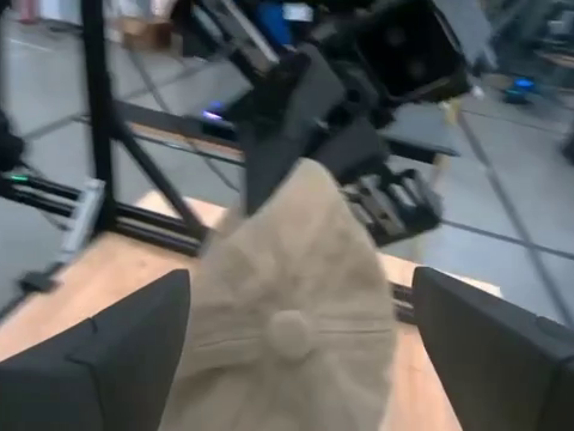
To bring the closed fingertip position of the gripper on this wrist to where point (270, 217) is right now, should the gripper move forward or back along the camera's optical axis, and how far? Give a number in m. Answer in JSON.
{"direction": "forward", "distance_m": 0.032}

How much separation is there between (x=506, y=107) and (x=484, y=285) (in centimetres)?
613.6

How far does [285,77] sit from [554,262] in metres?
3.001

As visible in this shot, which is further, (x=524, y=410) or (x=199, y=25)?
(x=199, y=25)

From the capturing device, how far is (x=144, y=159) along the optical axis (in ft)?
2.050

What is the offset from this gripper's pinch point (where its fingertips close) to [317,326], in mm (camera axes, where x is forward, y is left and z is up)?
(21, -5, -18)

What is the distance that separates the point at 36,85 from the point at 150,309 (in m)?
4.302

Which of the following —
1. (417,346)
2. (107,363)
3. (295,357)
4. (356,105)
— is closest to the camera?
(107,363)

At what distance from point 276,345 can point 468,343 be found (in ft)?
0.205

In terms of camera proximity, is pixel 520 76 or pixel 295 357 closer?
pixel 295 357

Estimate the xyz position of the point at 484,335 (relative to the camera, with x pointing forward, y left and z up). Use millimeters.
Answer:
(78, -39, -24)

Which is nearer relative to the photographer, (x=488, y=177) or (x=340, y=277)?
(x=340, y=277)

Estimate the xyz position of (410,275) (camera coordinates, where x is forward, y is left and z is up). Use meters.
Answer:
(0.760, -0.238, -0.117)

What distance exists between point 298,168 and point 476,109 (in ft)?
20.600

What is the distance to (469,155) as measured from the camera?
13.299ft

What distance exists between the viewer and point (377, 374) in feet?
0.443

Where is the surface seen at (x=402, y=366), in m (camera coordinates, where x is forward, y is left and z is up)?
(0.588, -0.172, -0.228)

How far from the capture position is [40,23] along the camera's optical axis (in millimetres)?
4989

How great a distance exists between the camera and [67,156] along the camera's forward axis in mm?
2557

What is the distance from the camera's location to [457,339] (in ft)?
0.285

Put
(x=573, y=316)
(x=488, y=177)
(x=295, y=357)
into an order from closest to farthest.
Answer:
(x=295, y=357), (x=573, y=316), (x=488, y=177)

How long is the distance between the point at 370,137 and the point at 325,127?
23 millimetres

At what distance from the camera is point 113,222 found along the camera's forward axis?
2.326 ft

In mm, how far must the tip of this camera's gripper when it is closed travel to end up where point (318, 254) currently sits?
29

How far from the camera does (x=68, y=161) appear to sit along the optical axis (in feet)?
8.209

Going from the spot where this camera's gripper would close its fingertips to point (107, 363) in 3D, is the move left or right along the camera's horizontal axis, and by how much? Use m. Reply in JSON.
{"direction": "left", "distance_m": 0.033}

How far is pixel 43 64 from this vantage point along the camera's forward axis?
402.0cm
